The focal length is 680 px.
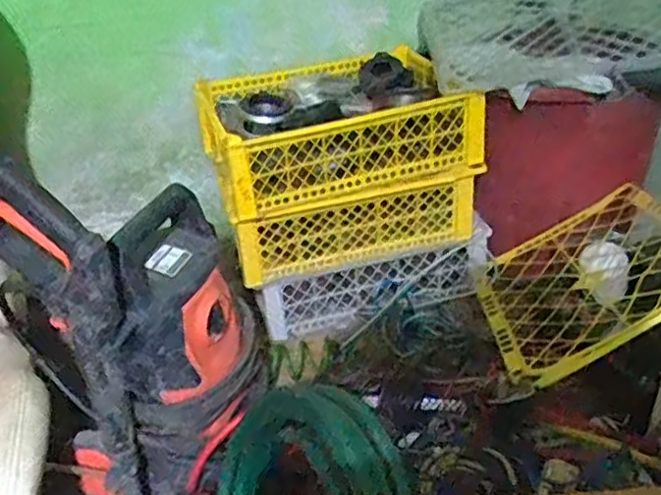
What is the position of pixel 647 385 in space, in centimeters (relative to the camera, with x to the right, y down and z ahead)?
(47.6, 20.7, 101.6)

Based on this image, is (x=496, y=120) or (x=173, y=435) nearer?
(x=173, y=435)

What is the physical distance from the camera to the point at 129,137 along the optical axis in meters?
1.262

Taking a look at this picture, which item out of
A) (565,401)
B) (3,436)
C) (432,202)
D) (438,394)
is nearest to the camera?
(3,436)

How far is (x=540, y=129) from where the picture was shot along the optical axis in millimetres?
1159

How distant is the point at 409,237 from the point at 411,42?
37.7cm

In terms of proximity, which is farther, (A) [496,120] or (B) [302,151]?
(A) [496,120]

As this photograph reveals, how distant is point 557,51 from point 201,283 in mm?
684

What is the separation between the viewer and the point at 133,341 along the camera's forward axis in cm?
77.2

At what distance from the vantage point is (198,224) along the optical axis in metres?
0.862

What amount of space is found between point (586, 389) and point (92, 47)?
3.238ft

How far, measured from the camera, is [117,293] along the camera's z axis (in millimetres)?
729

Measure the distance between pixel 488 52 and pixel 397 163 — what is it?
238 millimetres

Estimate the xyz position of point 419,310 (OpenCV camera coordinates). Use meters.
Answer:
(0.145, 0.103, 1.096)

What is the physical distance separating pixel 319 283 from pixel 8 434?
565 mm

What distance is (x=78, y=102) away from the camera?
1200 millimetres

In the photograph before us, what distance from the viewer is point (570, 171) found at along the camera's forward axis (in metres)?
1.236

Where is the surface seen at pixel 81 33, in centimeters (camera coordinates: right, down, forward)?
(-42.2, -36.2, 114.0)

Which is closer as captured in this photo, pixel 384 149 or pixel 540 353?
pixel 540 353

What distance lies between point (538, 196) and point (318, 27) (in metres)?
0.534

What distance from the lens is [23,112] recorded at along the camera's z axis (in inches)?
47.82

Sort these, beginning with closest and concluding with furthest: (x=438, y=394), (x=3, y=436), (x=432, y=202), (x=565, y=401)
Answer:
(x=3, y=436) → (x=438, y=394) → (x=565, y=401) → (x=432, y=202)

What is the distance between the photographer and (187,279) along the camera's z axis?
81.9cm
